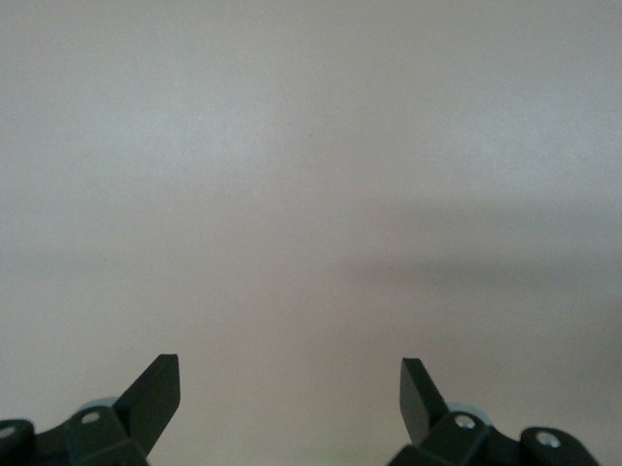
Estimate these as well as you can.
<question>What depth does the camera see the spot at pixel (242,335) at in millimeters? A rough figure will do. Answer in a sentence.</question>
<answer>By my estimate, the spot at pixel (242,335) is 608 mm from the camera.</answer>
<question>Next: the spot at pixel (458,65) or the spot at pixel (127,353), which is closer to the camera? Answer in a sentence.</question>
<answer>When the spot at pixel (458,65) and the spot at pixel (127,353) are compared by distance to the camera, the closer is the spot at pixel (458,65).</answer>
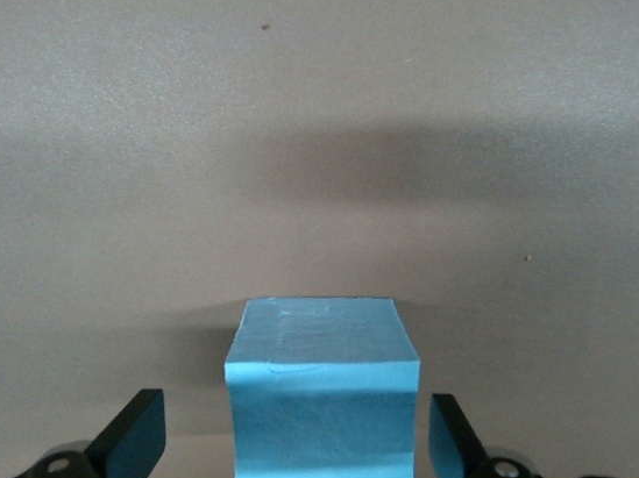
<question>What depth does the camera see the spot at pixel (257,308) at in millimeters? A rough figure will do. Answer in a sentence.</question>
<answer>By my estimate, the spot at pixel (257,308) is 176 mm from the camera.</answer>
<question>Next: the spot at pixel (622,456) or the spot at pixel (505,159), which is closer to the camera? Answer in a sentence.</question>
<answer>When the spot at pixel (622,456) and the spot at pixel (505,159) are compared by distance to the camera, the closer is the spot at pixel (505,159).</answer>
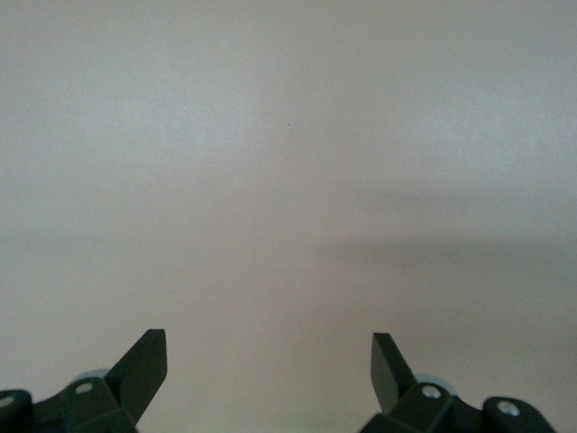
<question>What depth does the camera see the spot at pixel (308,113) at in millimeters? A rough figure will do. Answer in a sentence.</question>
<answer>By my estimate, the spot at pixel (308,113) is 546 mm from the camera.</answer>
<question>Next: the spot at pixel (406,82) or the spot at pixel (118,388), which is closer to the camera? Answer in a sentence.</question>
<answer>When the spot at pixel (406,82) and the spot at pixel (118,388) are compared by distance to the camera, the closer is the spot at pixel (118,388).</answer>
